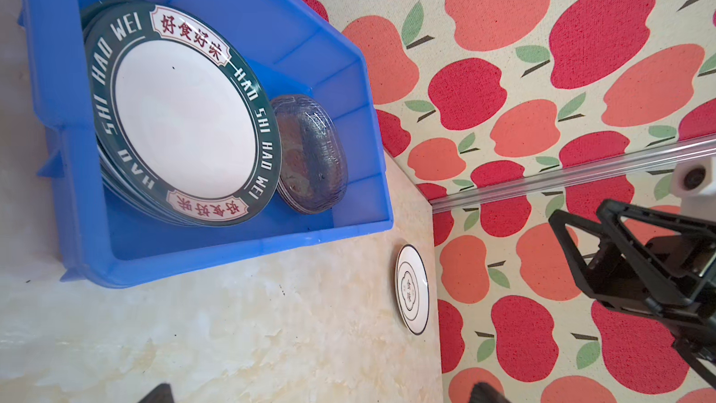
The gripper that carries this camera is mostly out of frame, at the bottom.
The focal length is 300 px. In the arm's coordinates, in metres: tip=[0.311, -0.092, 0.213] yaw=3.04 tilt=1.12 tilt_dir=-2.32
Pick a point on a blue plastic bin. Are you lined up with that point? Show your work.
Blue plastic bin: at (292, 53)
Where the gripper would land, going straight down: (92, 366)
Error right in the picture ≈ 0.133 m
Error up in the picture ≈ 0.342 m
Picture right, in the arm's axes = (cos(yaw), sin(yaw)) = (cos(3.04), sin(3.04)) = (-0.995, 0.101)
Picture up, in the arm's axes = (-sin(yaw), cos(yaw)) = (-0.101, -0.995)
Move = error right × picture right + error up × picture up = 0.133 × (-0.995, 0.101) + 0.342 × (-0.101, -0.995) = (-0.167, -0.327) m
Target = tip + move = (0.311, -0.092) + (-0.167, -0.327) = (0.144, -0.419) m
Length of the move = √((-0.167)² + (-0.327)²) = 0.367 m
Lined up (within 0.02 m)? 0.367 ≥ 0.02, so no
